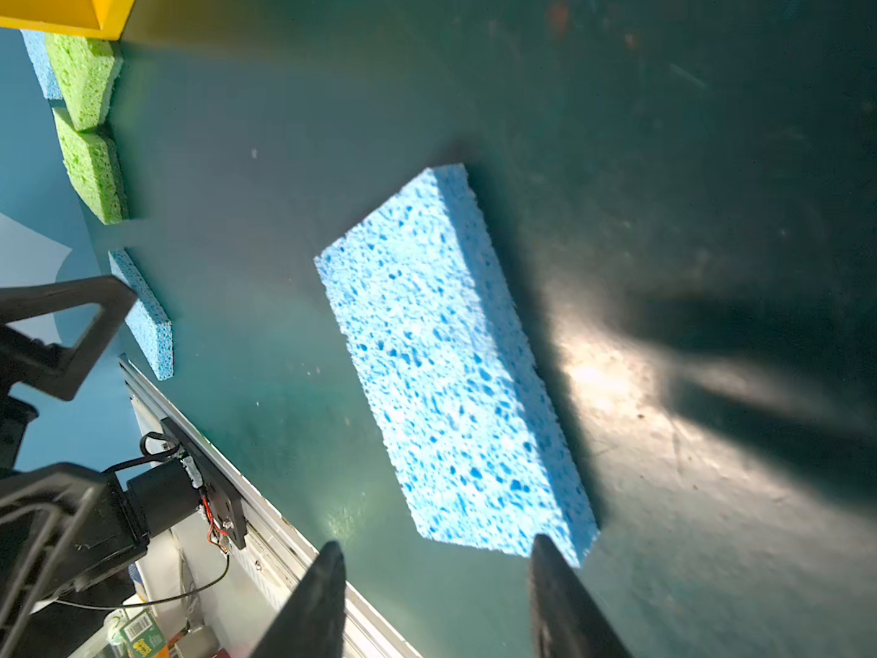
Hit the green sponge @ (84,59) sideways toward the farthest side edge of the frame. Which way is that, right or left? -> Right.
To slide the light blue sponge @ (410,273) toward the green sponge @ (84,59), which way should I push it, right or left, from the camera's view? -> Left.
